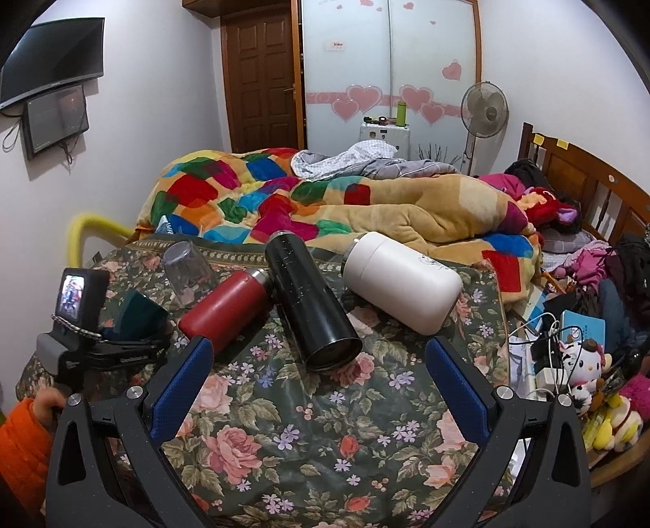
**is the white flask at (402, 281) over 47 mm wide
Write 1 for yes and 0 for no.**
1

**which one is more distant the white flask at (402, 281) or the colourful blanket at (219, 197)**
the colourful blanket

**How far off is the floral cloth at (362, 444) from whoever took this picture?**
approximately 192 mm

